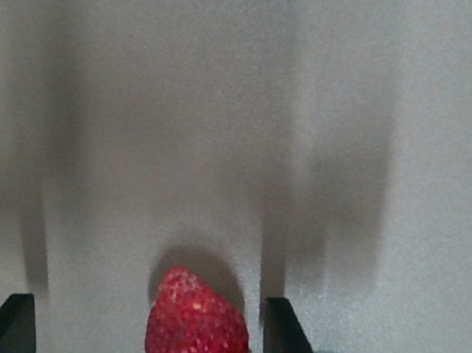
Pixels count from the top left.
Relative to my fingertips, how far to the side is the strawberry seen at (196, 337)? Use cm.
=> 1.5cm to the right or so.
